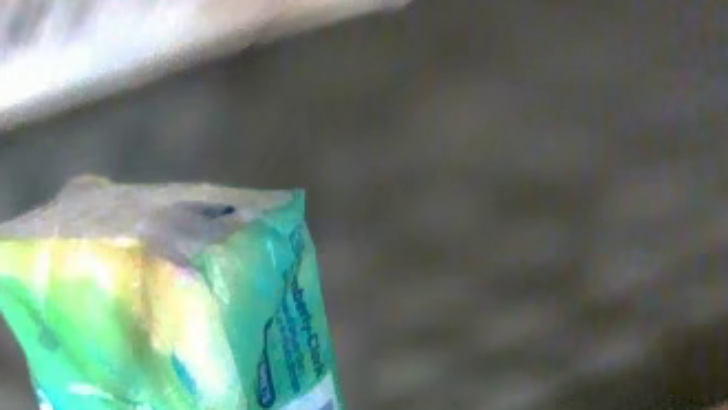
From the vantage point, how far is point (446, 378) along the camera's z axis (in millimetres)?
231

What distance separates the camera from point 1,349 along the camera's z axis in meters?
0.197

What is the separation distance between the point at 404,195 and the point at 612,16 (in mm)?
78

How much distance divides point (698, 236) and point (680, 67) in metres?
0.053

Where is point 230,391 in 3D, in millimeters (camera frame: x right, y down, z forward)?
(-18, 25, 94)

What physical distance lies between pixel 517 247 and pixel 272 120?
85 millimetres

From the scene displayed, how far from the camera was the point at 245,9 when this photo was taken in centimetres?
17.8

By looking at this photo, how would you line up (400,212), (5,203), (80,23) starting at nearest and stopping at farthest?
(80,23) < (5,203) < (400,212)

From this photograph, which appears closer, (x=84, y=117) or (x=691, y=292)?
(x=84, y=117)

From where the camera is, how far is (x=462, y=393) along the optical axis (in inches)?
9.19

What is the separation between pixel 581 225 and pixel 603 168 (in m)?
0.018

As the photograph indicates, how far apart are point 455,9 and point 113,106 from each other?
0.324ft

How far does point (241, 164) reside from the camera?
0.201m

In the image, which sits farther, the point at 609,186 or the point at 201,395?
the point at 609,186

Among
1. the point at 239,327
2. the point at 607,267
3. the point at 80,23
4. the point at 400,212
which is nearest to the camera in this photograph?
the point at 239,327

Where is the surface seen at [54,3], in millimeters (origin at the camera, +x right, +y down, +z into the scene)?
(-70, -46, 155)

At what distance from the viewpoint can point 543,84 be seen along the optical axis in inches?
8.69

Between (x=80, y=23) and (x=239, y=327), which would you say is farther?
(x=80, y=23)

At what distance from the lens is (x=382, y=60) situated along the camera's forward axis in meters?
0.206

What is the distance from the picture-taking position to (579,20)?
21.9cm

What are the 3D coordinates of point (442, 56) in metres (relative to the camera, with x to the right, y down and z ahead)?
(0.021, -0.042, 0.211)

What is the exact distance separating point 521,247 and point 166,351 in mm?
150

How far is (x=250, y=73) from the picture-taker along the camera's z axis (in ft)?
0.645
